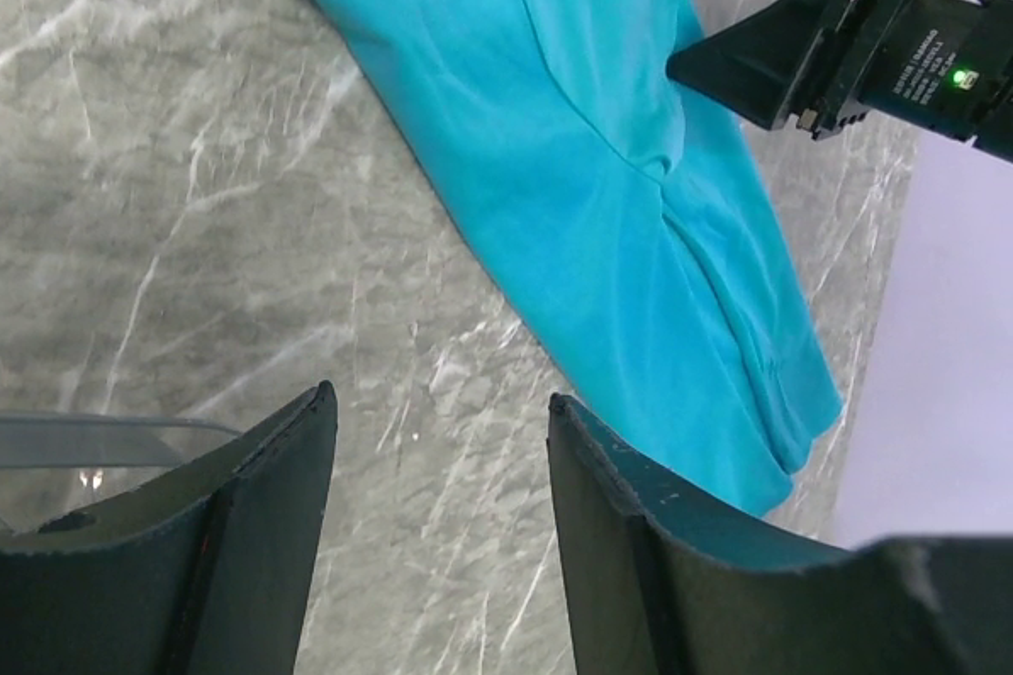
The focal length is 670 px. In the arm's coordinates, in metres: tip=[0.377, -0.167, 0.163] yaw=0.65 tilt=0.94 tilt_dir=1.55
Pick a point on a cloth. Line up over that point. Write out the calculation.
Cloth: at (513, 38)
Spot straight below the gripper: (211, 312)
Error right in the picture ≈ 0.139 m
Error up in the picture ≈ 0.118 m
Picture right, in the arm's axes = (cos(yaw), sin(yaw)) = (cos(0.65), sin(0.65)) = (0.796, 0.605)
Picture up, in the arm's axes = (-sin(yaw), cos(yaw)) = (-0.605, 0.796)
Move = error right × picture right + error up × picture up = 0.139 × (0.796, 0.605) + 0.118 × (-0.605, 0.796) = (0.039, 0.178) m
Target = tip + move = (0.377, -0.167) + (0.039, 0.178) = (0.416, 0.011) m
Length of the move = √(0.039² + 0.178²) = 0.182 m
Lined up to begin with (within 0.02 m)? 0.182 ≥ 0.02, so no
